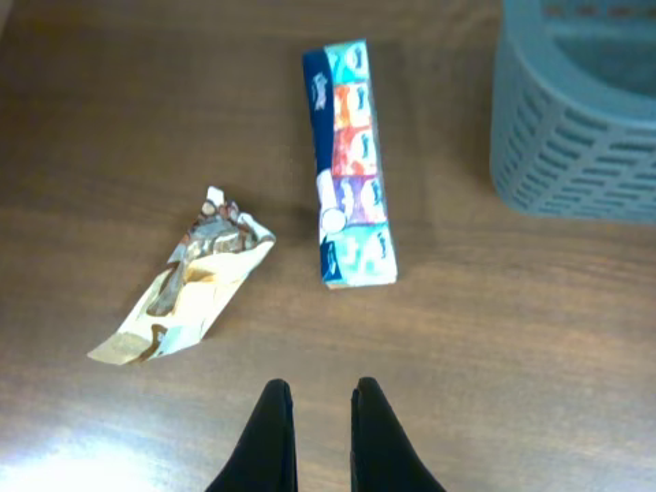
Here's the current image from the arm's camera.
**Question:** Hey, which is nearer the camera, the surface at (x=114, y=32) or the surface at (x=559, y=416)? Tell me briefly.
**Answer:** The surface at (x=559, y=416) is closest.

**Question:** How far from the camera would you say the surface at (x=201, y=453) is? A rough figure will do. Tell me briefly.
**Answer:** Depth: 18 in.

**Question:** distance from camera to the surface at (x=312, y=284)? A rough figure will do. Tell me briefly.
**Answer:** Its depth is about 19 in.

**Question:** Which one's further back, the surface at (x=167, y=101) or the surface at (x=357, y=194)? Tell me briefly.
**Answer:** The surface at (x=167, y=101) is the more distant one.

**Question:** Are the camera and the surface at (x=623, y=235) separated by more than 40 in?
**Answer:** no

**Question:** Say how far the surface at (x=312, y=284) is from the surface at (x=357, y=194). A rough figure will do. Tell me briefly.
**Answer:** Estimated: 4 in.

